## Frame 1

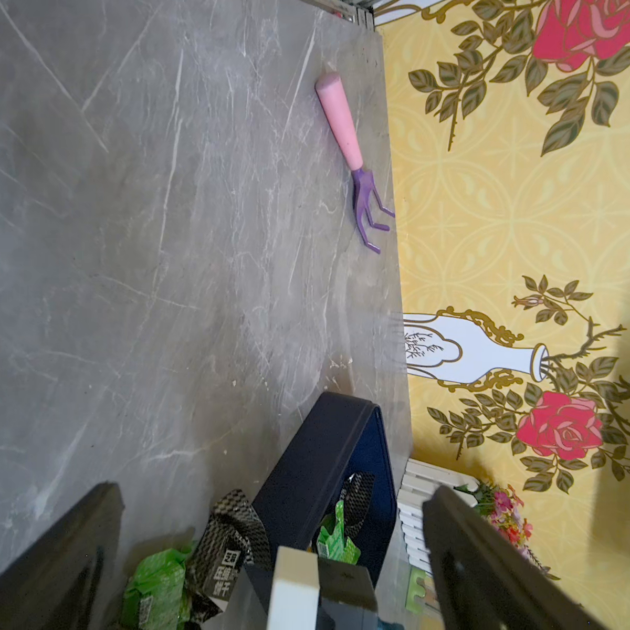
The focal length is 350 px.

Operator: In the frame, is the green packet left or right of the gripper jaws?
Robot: left
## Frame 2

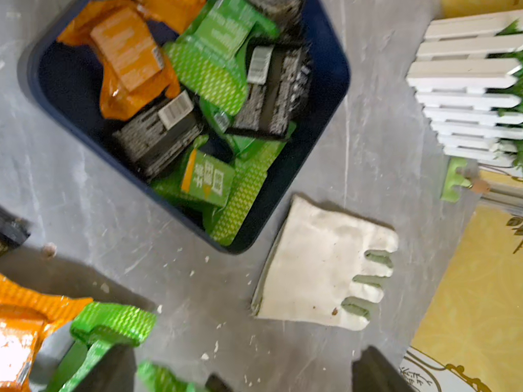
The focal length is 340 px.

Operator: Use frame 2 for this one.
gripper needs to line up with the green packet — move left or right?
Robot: left
